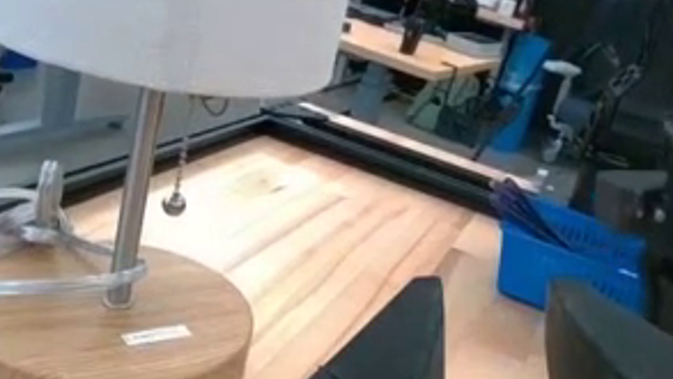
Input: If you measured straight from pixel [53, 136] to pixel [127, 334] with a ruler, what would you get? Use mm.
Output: roughly 2845 mm
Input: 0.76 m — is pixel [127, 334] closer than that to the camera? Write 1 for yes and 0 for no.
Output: 1
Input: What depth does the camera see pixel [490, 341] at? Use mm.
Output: Approximately 515 mm.
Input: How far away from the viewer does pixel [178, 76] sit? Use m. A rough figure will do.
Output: Approximately 0.28 m.
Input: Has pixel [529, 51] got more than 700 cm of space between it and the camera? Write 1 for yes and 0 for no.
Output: 0
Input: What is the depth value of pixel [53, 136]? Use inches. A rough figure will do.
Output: Somewhere near 119 in.
